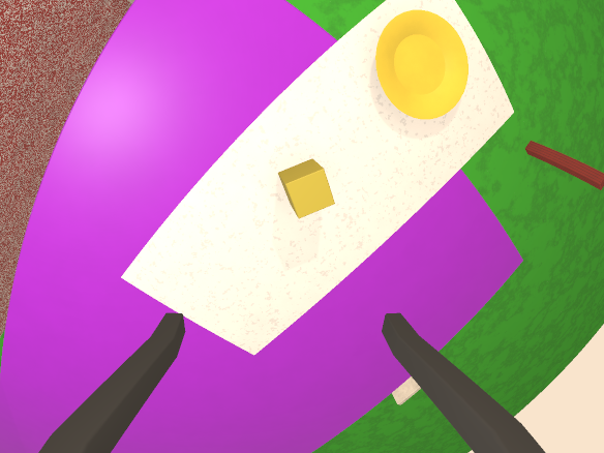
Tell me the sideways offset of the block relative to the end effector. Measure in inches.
Laterally, the block lies away from the gripper tips by 1.6 inches right.
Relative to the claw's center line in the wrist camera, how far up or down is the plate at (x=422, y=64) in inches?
The up/down offset of the plate from the tool axis, in the gripper's own frame, is 6.7 inches up.
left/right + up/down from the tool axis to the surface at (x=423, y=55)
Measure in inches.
The planar move that aligns the end effector with the surface at (x=423, y=55) is 7.7 inches right and 7.2 inches up.
